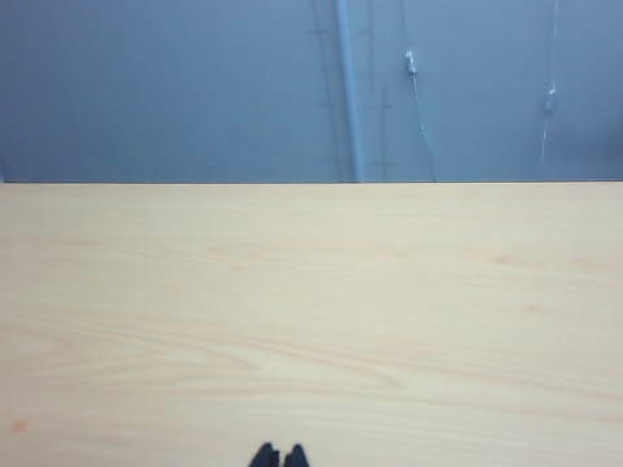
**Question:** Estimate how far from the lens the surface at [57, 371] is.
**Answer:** About 49.4 cm from the camera.

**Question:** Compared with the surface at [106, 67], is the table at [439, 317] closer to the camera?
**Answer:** yes

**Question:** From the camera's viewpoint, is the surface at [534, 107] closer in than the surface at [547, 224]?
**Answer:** no

